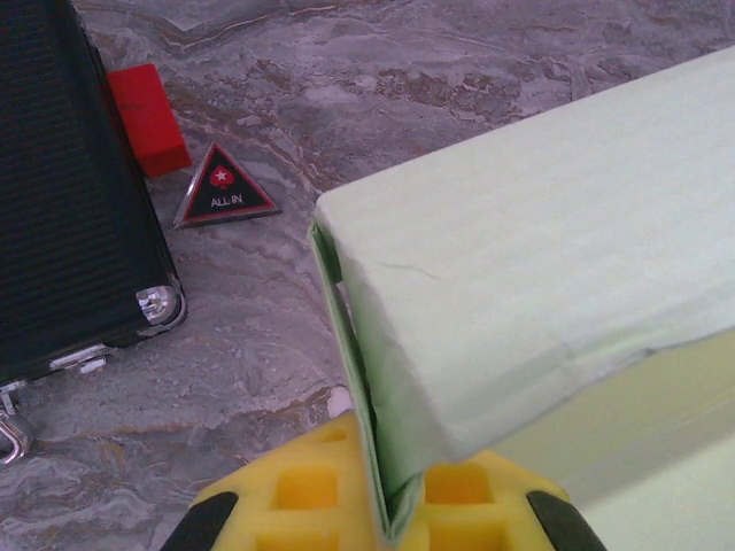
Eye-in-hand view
Q1. What is the direct line distance between point [136, 483] and the black ribbed rectangular case at [69, 194]?
A1. 165 mm

Q2. What is the direct line distance between point [317, 532] and point [75, 466]?
A2. 265 mm

Q3. What is the direct line distance between point [169, 154] and point [53, 64]?
A3. 70 mm

Q4. What is the direct line distance between point [234, 476] and point [209, 141]?
A4. 285 mm

Q5. Could you check if the black ribbed rectangular case at [69, 194] is closer to the camera than 500 mm?
A5. yes

Q6. From the camera's viewpoint, is point [234, 476] closer in than point [169, 154]?
A6. yes

